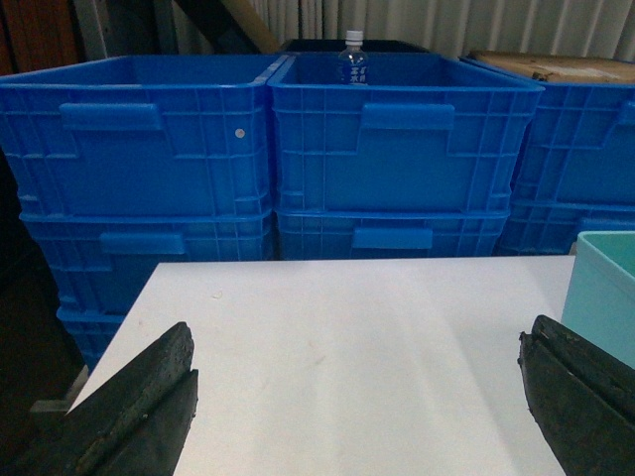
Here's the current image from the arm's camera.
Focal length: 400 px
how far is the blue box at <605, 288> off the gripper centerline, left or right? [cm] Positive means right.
22.3
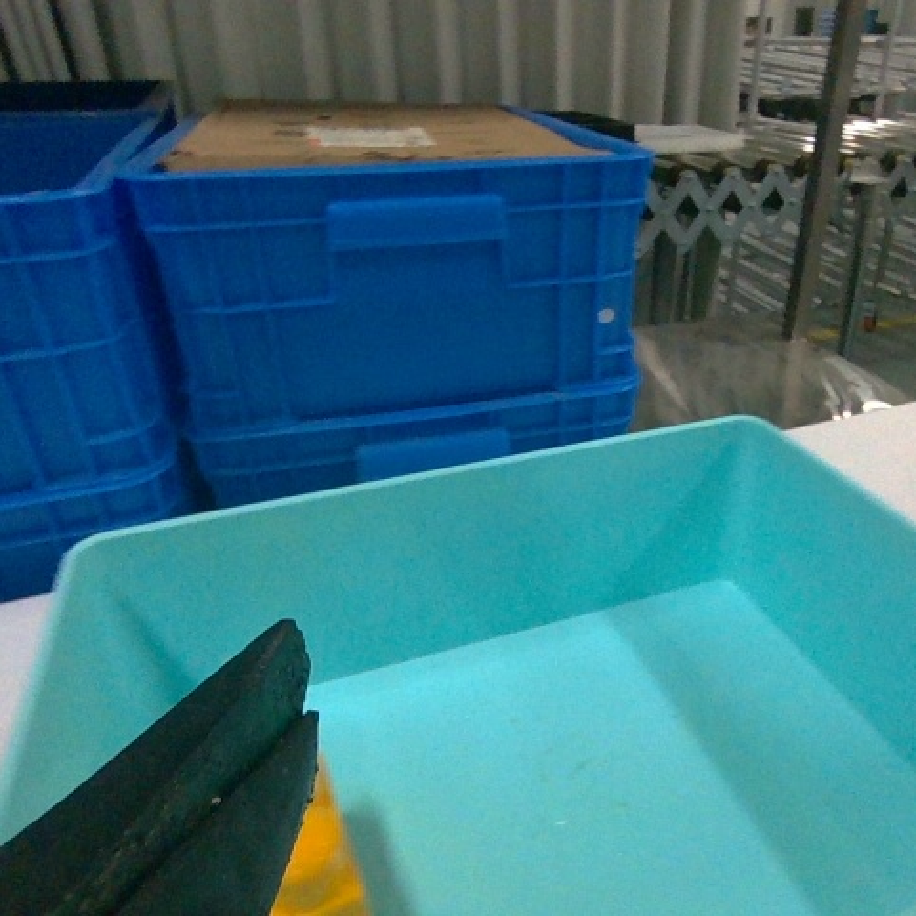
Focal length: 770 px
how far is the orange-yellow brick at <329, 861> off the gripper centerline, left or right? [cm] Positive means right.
-7.8
